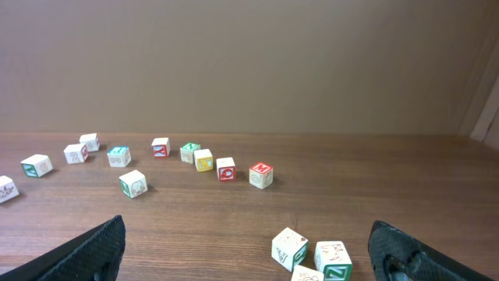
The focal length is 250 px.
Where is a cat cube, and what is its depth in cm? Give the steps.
Position in the image: (290, 243)
Endpoints: (275, 237), (303, 259)
Size in pixels = sqrt((303 - 275)**2 + (259 - 237)**2) = 36 px
True size ~ 4.0 cm
Distance from the camera = focal length * true size / size in pixels = 250 * 4.0 / 36 = 27.8 cm
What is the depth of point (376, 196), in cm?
41.3
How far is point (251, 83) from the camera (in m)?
0.589
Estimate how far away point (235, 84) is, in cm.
59.2
